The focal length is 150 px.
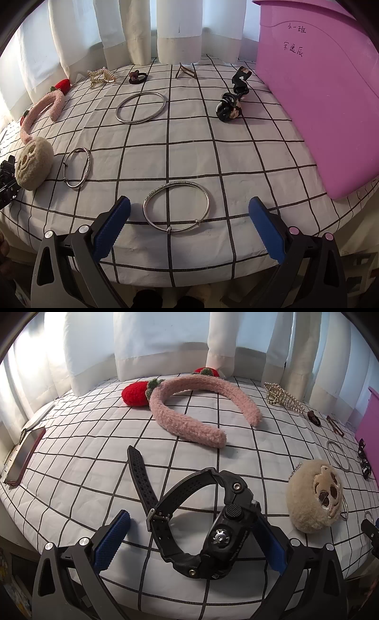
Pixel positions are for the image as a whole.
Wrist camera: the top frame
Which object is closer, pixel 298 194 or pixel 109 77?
pixel 298 194

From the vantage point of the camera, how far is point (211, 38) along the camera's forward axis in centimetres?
27.2

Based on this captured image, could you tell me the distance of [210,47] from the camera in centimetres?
29.5

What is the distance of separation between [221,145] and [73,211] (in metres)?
0.164

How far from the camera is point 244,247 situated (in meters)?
0.092

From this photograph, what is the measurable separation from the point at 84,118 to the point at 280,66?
31.3cm

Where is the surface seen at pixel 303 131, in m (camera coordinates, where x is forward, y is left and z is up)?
(0.145, -0.148, 0.040)

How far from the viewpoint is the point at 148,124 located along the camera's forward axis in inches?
6.42

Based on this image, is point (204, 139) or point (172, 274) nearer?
point (172, 274)

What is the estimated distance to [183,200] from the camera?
0.115 meters

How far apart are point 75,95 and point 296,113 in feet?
1.374

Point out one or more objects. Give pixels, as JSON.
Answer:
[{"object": "thin silver bangle", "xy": [176, 205]}]

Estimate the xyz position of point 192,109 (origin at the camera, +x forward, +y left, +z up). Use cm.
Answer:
(17.7, -0.2, 6.6)

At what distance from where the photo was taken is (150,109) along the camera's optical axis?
0.179m

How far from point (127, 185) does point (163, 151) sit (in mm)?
48

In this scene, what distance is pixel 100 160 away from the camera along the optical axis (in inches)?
5.29

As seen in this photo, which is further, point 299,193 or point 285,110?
point 285,110

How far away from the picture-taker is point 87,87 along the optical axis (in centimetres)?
24.0
